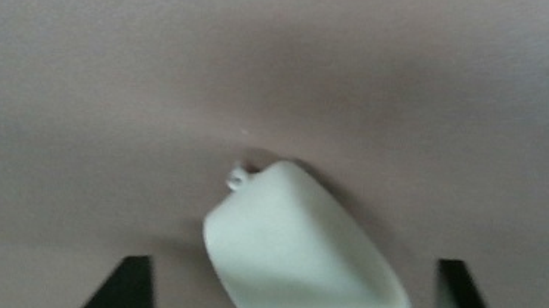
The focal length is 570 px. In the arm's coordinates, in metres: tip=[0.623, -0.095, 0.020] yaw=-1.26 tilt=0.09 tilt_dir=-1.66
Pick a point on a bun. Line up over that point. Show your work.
Bun: pixel (307, 272)
Going straight down, the gripper lands at: (293, 300)
Offset right in the picture: about 0.005 m
Offset up in the picture: about 0.011 m
Picture right, in the arm's axes = (cos(yaw), sin(yaw)) = (cos(-1.26), sin(-1.26)) = (0.306, -0.952)
Picture up, in the arm's axes = (-sin(yaw), cos(yaw)) = (0.952, 0.306)
Move = offset right * picture right + offset up * picture up = 0.005 * (0.306, -0.952) + 0.011 * (0.952, 0.306) = (0.012, -0.001) m
New position = tip + move = (0.623, -0.095) + (0.012, -0.001) = (0.635, -0.096) m
Distance to move = sqrt(0.012^2 + (-0.001)^2) = 0.012 m
Lined up already (within 0.02 m)? 0.012 < 0.02, so yes
